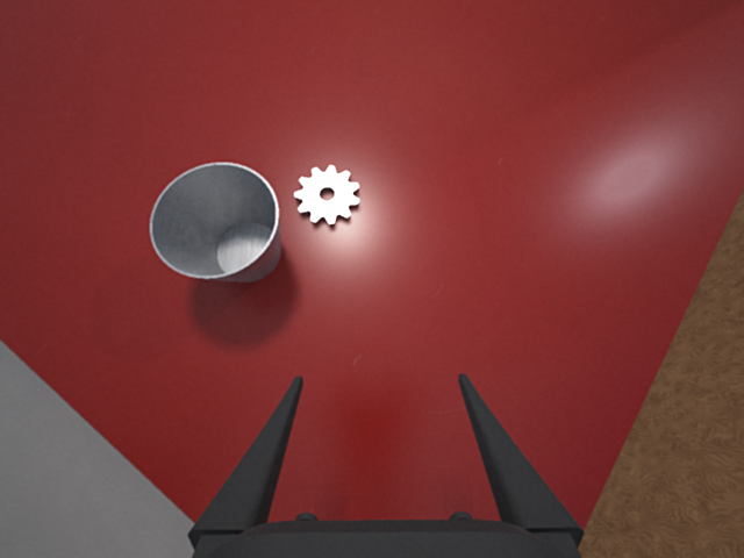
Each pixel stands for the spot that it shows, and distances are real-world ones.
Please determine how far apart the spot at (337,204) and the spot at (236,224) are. 8.4 centimeters
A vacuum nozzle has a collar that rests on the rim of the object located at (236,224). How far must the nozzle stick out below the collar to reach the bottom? 5.9 centimeters
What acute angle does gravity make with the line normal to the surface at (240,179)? 78 degrees
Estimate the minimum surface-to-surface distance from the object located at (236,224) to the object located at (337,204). 2.4 centimeters
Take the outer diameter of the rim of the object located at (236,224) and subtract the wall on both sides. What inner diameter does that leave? 7.6 centimeters
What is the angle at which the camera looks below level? 74 degrees
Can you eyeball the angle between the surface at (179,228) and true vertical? 13 degrees
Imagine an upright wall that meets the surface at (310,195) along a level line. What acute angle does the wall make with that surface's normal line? 0 degrees
